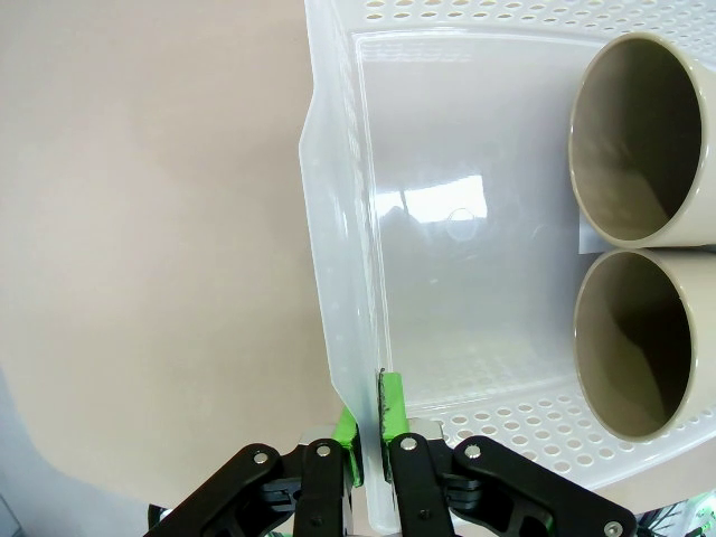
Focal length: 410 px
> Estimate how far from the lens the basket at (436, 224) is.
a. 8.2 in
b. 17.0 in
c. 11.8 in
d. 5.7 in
a
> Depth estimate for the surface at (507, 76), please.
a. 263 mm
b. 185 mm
b
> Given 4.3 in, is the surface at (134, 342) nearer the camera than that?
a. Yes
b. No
b
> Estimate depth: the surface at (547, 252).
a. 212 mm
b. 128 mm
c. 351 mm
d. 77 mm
a
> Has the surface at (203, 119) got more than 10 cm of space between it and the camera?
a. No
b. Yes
b
